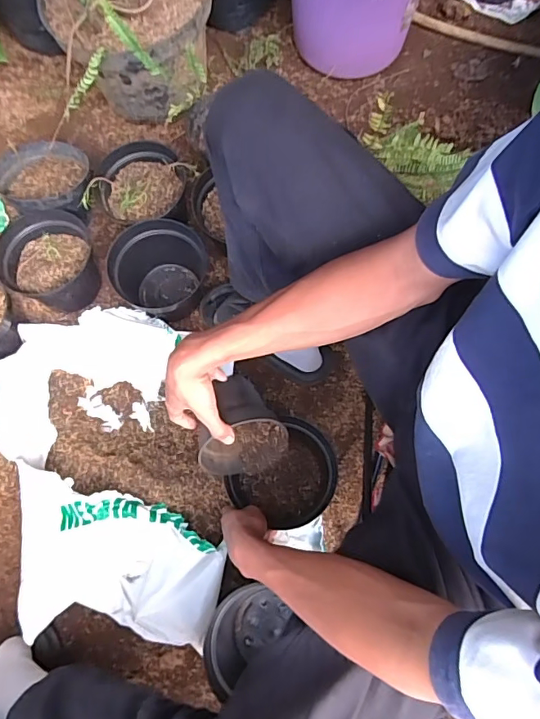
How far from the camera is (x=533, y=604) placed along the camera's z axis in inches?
11.12

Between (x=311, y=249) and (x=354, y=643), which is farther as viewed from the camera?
(x=311, y=249)

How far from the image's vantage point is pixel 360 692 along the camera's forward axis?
0.391m

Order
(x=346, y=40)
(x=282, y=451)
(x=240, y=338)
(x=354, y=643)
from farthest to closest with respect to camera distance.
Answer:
(x=346, y=40)
(x=282, y=451)
(x=240, y=338)
(x=354, y=643)

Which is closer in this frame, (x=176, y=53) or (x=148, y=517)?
(x=148, y=517)

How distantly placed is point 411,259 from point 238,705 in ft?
1.434

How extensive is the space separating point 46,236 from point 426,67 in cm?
88.5

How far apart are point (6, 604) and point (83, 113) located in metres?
1.007

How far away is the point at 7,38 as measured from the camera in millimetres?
1112

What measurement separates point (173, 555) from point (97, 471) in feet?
0.649

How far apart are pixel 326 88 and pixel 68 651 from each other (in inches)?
47.56

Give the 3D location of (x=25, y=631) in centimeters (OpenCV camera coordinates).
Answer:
(-36.4, 40.6, 67.8)

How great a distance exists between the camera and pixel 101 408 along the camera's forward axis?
852mm

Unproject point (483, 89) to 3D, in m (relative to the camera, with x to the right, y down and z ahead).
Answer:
(0.459, -0.578, 1.028)

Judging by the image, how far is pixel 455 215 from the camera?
350mm

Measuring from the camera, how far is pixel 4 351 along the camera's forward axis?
839mm

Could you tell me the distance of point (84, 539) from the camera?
0.733m

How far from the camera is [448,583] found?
1.405 feet

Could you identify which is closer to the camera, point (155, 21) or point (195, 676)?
point (195, 676)

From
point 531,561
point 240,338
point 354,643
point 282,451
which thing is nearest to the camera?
point 531,561

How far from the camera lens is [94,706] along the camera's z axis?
552mm

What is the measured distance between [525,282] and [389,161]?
1.741ft

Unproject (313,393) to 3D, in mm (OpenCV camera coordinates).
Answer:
(81, 64, 858)
